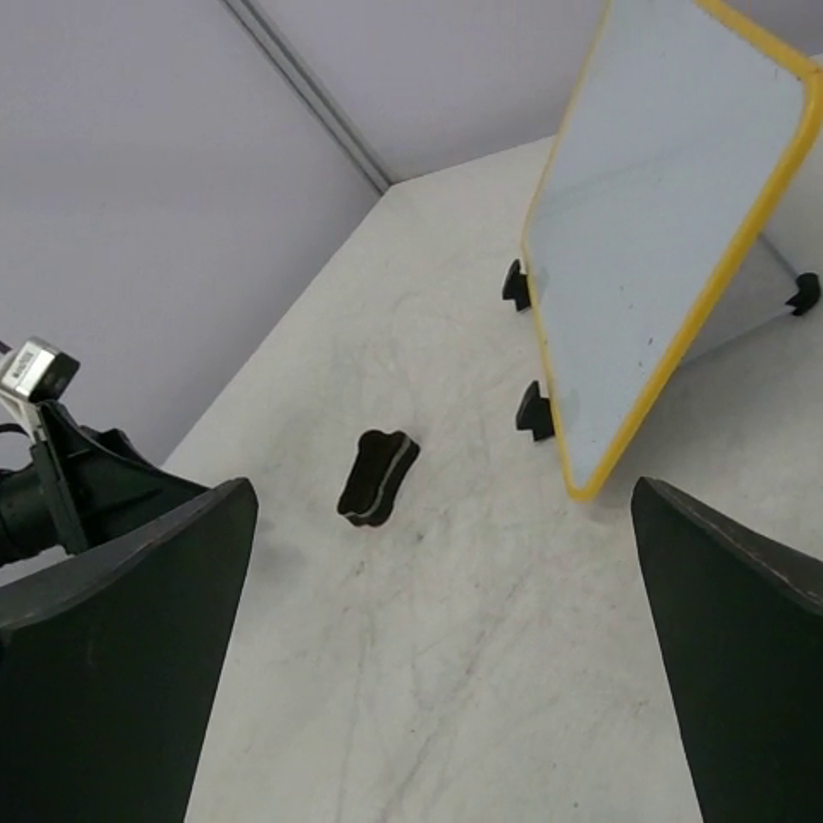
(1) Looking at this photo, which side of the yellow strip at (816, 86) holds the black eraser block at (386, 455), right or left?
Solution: left
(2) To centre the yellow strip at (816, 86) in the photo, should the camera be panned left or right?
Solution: right
